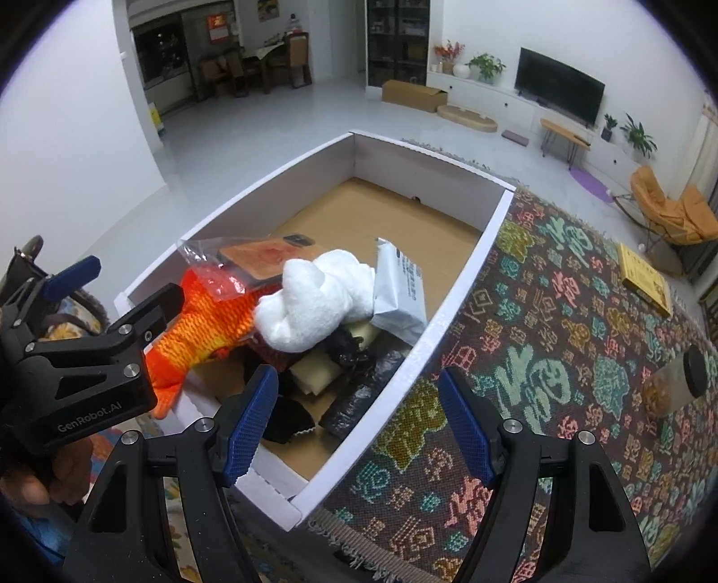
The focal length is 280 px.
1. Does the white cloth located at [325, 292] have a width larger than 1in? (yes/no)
yes
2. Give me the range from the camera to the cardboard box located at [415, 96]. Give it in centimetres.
~215.2cm
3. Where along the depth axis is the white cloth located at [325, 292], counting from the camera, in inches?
~9.1in
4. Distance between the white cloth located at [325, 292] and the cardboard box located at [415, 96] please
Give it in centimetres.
~281.9cm
